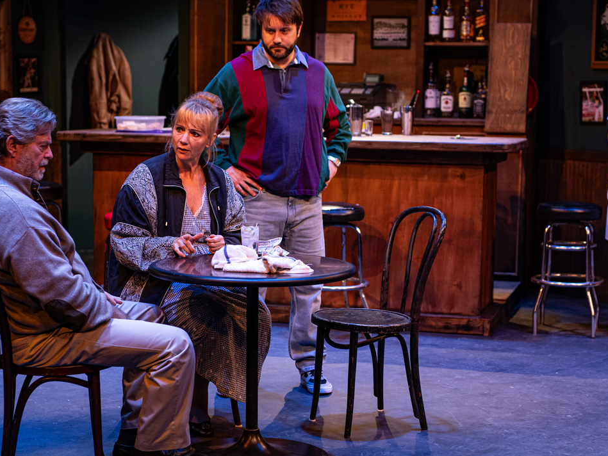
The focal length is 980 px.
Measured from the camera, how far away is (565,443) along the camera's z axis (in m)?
3.76

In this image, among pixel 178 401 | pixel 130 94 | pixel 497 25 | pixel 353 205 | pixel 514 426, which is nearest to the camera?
pixel 178 401

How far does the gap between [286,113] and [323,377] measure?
130 centimetres

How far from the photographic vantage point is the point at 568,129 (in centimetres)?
686

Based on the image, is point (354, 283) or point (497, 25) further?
point (497, 25)

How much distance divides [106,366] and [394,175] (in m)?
2.91

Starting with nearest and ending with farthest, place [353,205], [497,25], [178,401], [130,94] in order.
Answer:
[178,401] → [353,205] → [497,25] → [130,94]

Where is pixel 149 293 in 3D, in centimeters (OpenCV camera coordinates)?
(-56, 24, 357)

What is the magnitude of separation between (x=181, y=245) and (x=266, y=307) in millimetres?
438

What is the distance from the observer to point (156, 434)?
3111 mm

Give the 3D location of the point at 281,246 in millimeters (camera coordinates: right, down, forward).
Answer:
(-100, 82, 4376)

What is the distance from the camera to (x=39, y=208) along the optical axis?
2.97m

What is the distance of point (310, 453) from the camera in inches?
141

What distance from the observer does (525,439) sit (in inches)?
150

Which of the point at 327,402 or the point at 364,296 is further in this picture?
the point at 364,296

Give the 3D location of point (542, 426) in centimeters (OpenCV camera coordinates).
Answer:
(97, 81, 397)

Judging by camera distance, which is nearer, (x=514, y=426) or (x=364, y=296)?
(x=514, y=426)

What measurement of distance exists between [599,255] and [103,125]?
401 cm

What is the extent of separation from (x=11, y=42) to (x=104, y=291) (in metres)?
4.95

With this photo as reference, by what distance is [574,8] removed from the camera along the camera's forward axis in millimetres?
6817

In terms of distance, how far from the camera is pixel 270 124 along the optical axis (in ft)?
13.8

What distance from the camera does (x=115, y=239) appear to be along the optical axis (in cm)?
352

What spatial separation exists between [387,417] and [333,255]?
1.86 m
